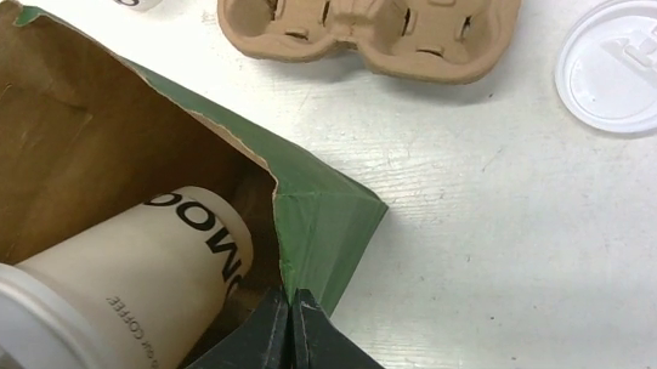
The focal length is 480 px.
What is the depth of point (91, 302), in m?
0.169
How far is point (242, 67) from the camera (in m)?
0.417
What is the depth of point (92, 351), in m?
0.160
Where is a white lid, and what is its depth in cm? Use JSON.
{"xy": [622, 69], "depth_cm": 33.1}
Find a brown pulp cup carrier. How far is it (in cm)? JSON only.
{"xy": [428, 15], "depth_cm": 36.0}
